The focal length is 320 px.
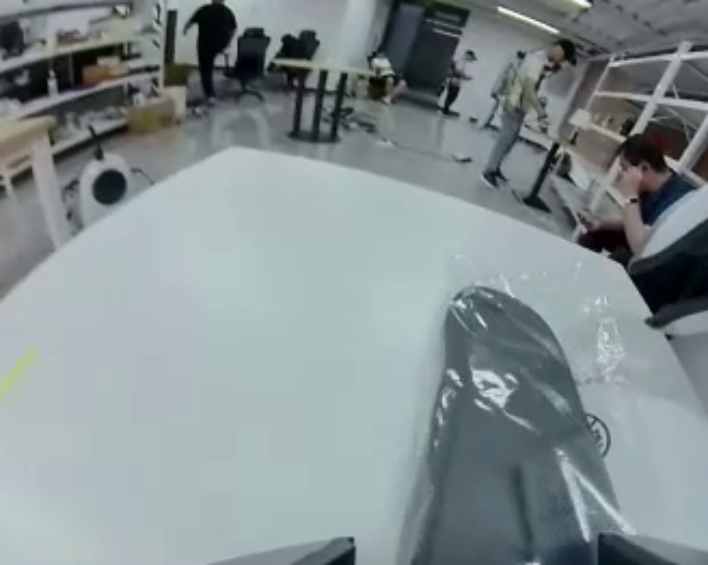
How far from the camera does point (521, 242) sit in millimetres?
388

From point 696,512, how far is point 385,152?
382.8 centimetres

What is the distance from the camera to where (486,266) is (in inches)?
12.51

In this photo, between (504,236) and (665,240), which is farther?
(504,236)

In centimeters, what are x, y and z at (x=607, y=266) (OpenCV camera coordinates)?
(36.1, -4.7, 39.2)

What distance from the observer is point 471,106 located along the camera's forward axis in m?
5.557

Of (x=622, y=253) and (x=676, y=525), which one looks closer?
(x=676, y=525)

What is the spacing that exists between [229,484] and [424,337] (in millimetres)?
147

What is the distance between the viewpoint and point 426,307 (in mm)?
249

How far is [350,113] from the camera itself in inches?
175.04

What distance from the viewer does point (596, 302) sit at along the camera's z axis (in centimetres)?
29.8

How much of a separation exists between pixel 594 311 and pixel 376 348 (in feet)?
0.811

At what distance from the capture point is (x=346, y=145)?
3571 millimetres

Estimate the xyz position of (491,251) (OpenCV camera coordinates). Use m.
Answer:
(0.148, -0.040, 0.348)

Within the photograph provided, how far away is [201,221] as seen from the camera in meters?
0.320

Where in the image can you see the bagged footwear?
(508, 550)

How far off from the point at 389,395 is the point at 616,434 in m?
0.162

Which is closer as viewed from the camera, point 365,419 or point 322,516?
point 322,516
